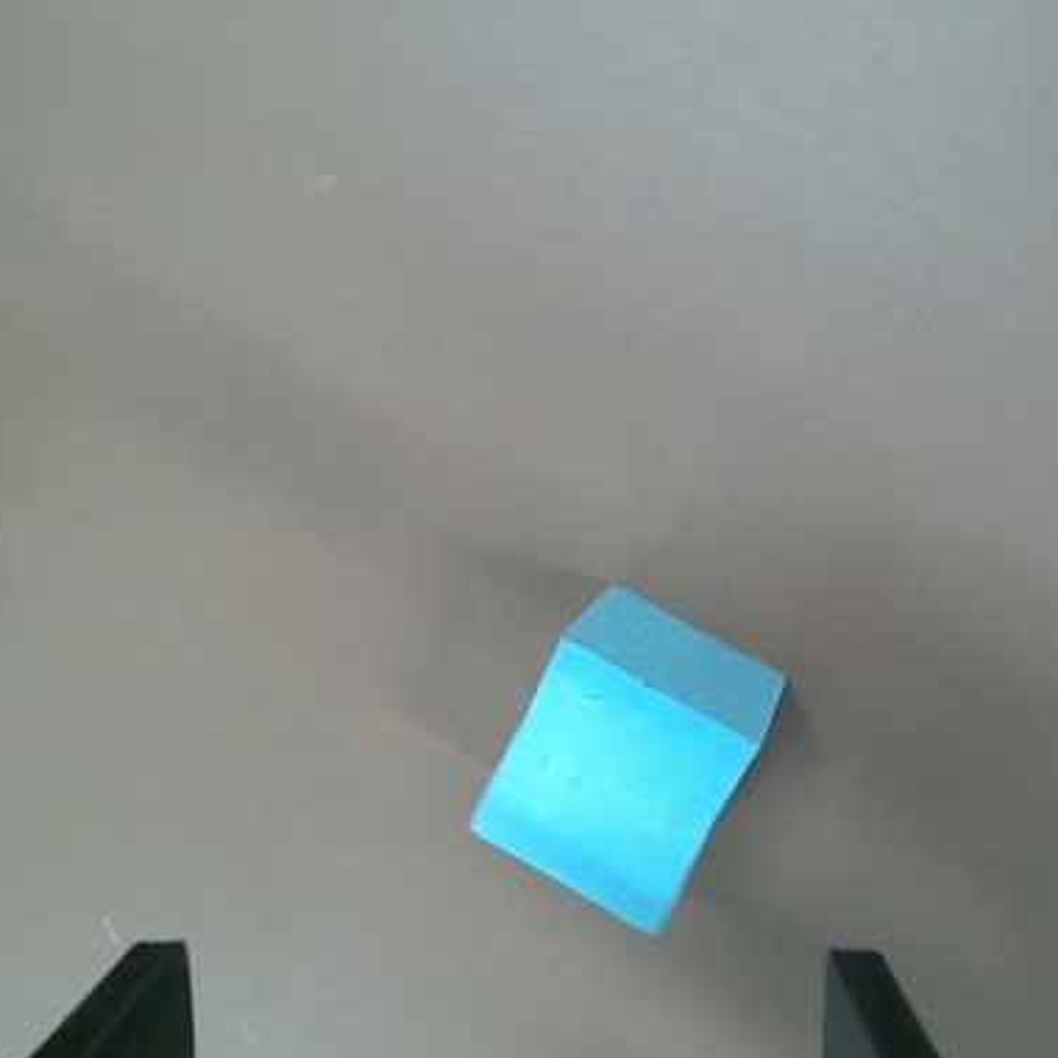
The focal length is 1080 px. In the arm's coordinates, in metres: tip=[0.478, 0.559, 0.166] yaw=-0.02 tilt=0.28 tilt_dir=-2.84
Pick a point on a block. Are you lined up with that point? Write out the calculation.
Block: at (647, 722)
Where the gripper would land: (663, 727)
Offset right in the image ≈ -0.004 m
Offset up in the image ≈ 0.001 m
Image right, in the arm's axes = (cos(yaw), sin(yaw)) = (cos(-0.02), sin(-0.02)) = (1.000, -0.020)
Image up, in the arm's axes = (-sin(yaw), cos(yaw)) = (0.020, 1.000)
Move = offset right * image right + offset up * image up = -0.004 * (1.000, -0.020) + 0.001 * (0.020, 1.000) = (-0.004, 0.001) m
Goal = tip + move = (0.478, 0.559) + (-0.004, 0.001) = (0.474, 0.560) m
Distance to move = sqrt((-0.004)^2 + 0.001^2) = 0.004 m
Lined up (within 0.02 m)? 0.004 < 0.02, so yes
